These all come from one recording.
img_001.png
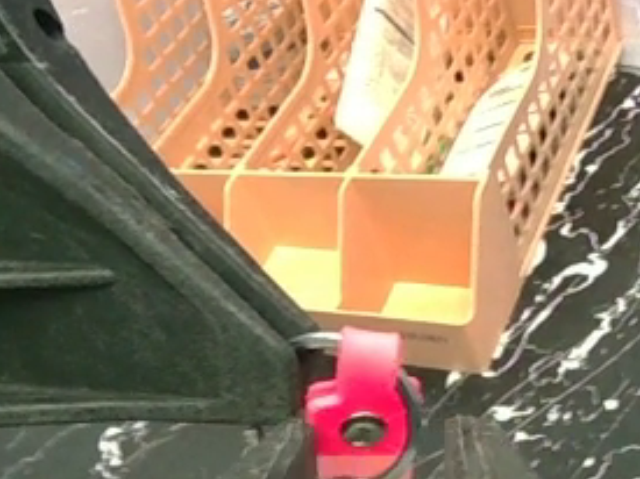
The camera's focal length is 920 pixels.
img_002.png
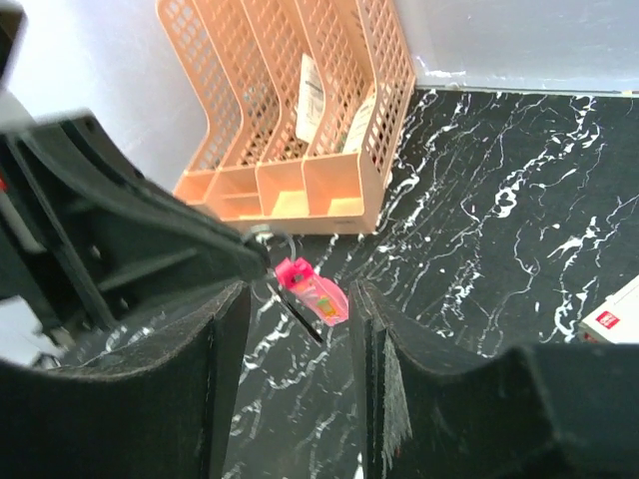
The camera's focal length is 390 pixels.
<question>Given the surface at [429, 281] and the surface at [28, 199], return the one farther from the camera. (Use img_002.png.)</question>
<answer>surface at [429, 281]</answer>
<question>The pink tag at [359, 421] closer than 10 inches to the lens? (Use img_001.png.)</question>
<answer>yes</answer>
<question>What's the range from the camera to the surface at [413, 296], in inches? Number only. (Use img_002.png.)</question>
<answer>17.4</answer>
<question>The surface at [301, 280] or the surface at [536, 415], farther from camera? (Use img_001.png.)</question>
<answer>surface at [301, 280]</answer>
